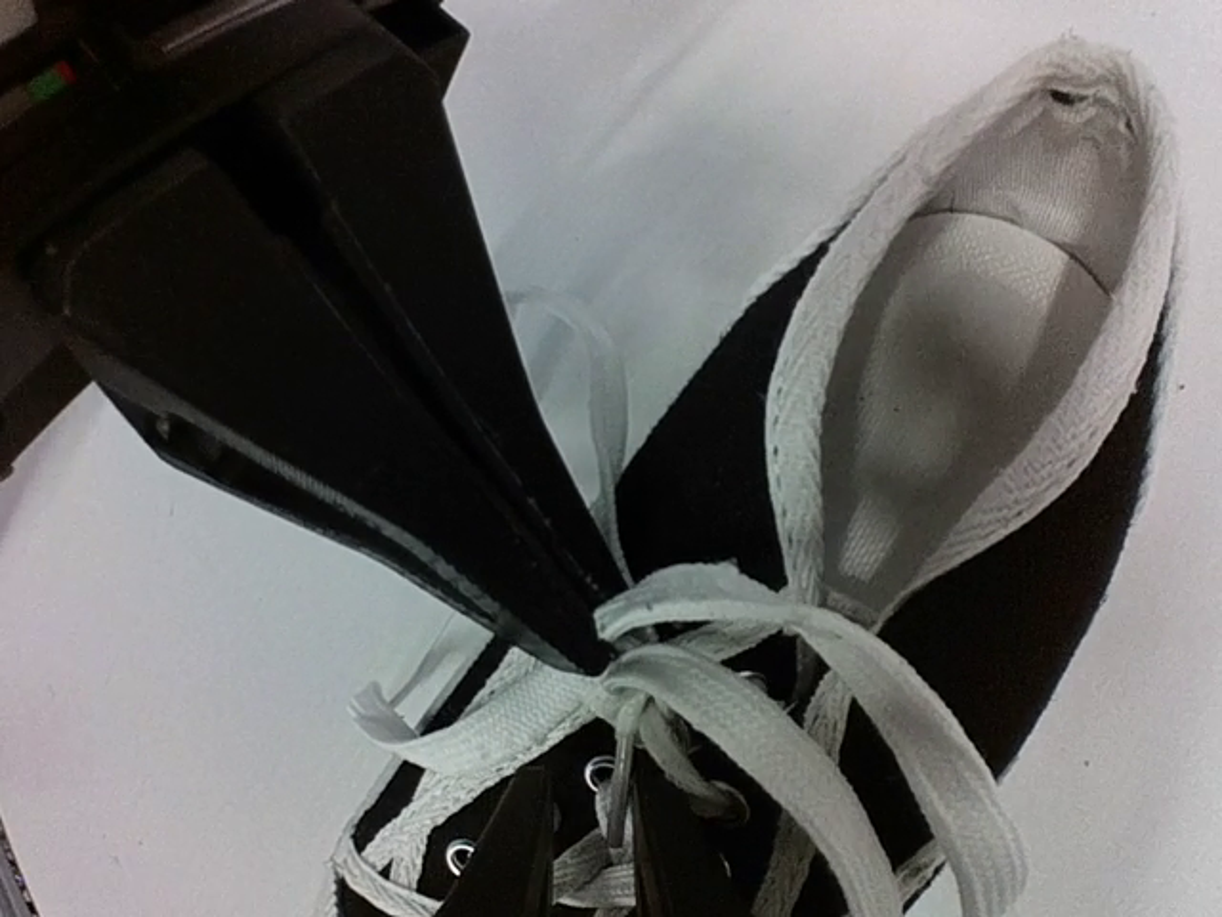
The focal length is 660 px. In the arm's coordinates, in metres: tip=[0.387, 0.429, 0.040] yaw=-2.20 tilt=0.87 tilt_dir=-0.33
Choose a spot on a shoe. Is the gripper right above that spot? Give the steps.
Shoe: pixel (884, 497)
Going straight down, the gripper lands at: (597, 793)
Error right in the image ≈ 0.049 m
Error up in the image ≈ 0.046 m
Image right, in the arm's axes = (cos(yaw), sin(yaw)) = (cos(-2.20), sin(-2.20)) = (-0.589, -0.808)
Image up, in the arm's axes = (-sin(yaw), cos(yaw)) = (0.808, -0.589)
Move = error right × image right + error up × image up = 0.049 × (-0.589, -0.808) + 0.046 × (0.808, -0.589) = (0.008, -0.067) m
Target = tip + move = (0.387, 0.429) + (0.008, -0.067) = (0.395, 0.362) m
Length of the move = √(0.008² + (-0.067)²) = 0.067 m
Lined up (within 0.02 m)? 0.067 ≥ 0.02, so no
